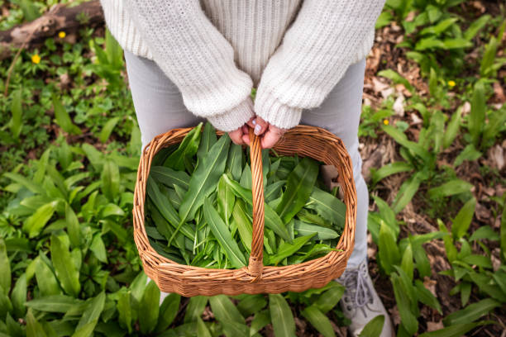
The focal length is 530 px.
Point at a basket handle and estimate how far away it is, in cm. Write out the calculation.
Position in the image: (256, 209)
Edge pixels: (251, 128), (256, 280)
Size in pixels = sqrt((256 - 251)**2 + (280 - 128)**2) = 152 px
Actual size ~ 25.1 cm
Distance from the camera = focal length * actual size / size in pixels = 530 * 25.1 / 152 = 87.5 cm
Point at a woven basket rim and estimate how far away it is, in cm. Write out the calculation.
Position in the image: (240, 272)
Edge pixels: (134, 223), (354, 221)
Size in pixels = sqrt((354 - 134)**2 + (223 - 221)**2) = 220 px
Actual size ~ 38.8 cm
Distance from the camera = focal length * actual size / size in pixels = 530 * 38.8 / 220 = 93.5 cm
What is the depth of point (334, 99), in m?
0.939
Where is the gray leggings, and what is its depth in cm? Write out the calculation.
Position in the image: (326, 116)
Edge pixels: (130, 83), (358, 151)
Size in pixels = sqrt((358 - 130)**2 + (151 - 83)**2) = 238 px
Actual size ~ 44.2 cm
Distance from the camera = focal length * actual size / size in pixels = 530 * 44.2 / 238 = 98.4 cm
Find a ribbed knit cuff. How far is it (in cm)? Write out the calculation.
Position in the image: (233, 116)
Edge pixels: (214, 126), (252, 107)
Size in pixels = sqrt((252 - 214)**2 + (126 - 107)**2) = 42 px
Actual size ~ 7.3 cm
Distance from the camera = focal length * actual size / size in pixels = 530 * 7.3 / 42 = 92.1 cm
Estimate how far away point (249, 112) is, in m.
0.915
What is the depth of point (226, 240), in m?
1.011
